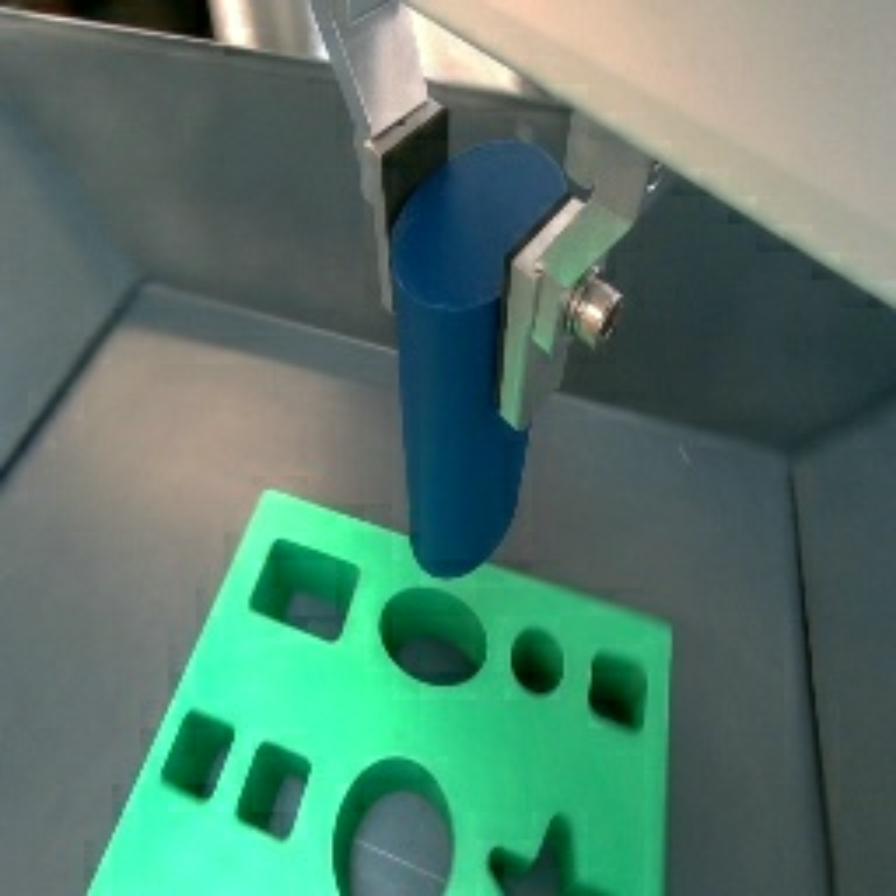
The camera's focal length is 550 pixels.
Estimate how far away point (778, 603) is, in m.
0.335
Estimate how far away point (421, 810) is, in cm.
28.1
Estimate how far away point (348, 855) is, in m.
0.268
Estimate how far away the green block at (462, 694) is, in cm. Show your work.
Real size ≈ 23.6 cm
Edge pixels: (176, 694), (666, 694)
Size in the image = 666 - 176 = 490 px
Depth = focal length * real size / size in the image = 550 * 23.6 / 490 = 26.5 cm
